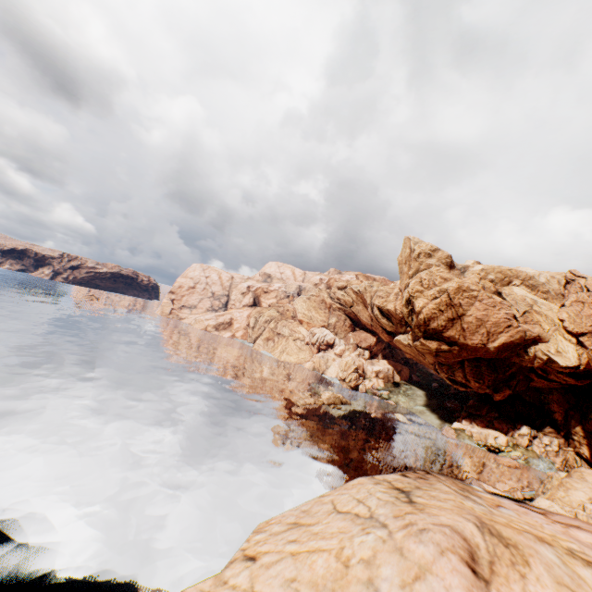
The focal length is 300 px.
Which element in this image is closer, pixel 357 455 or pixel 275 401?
pixel 357 455

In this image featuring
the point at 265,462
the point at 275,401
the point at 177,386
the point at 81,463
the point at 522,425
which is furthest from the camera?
the point at 522,425

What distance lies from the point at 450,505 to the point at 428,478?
2155mm

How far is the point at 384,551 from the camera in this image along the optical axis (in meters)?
5.22

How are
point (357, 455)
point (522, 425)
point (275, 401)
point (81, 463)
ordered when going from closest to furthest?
point (81, 463) < point (357, 455) < point (275, 401) < point (522, 425)

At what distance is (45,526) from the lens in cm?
2077

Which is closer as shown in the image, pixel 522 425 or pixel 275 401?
pixel 275 401

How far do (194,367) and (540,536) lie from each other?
222 ft

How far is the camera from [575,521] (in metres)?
8.02

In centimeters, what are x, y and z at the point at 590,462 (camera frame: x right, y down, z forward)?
(6053, 3411, 6081)

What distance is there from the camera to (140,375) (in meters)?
53.6

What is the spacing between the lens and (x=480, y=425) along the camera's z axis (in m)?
67.7

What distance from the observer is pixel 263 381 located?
230ft

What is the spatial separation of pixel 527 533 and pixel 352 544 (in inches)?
148

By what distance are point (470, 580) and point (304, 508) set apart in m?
3.93

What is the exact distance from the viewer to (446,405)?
78.6 m

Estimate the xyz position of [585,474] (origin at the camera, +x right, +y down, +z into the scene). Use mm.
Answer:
(36163, 22277, 37031)

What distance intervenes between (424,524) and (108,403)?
150 feet

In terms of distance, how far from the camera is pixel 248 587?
515cm

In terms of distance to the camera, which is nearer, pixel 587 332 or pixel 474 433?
pixel 587 332

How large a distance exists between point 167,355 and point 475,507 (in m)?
73.3

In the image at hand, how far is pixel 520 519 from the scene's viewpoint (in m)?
7.00

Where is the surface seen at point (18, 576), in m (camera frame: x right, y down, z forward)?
(-16.20, 16.42, 17.31)
